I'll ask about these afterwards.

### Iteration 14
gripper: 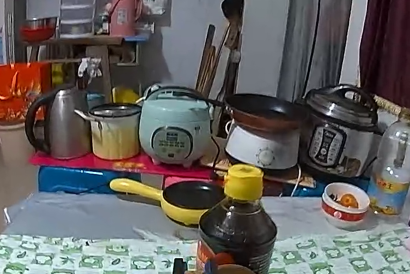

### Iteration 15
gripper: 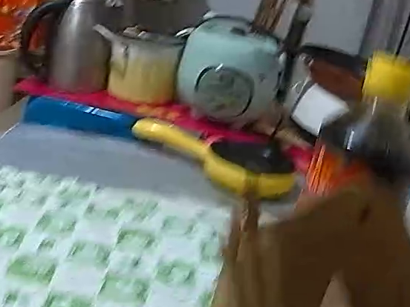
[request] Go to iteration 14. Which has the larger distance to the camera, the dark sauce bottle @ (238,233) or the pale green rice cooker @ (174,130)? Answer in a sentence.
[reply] It would be the pale green rice cooker.
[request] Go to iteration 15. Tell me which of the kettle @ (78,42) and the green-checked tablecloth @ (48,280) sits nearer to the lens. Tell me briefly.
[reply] Going with the green-checked tablecloth.
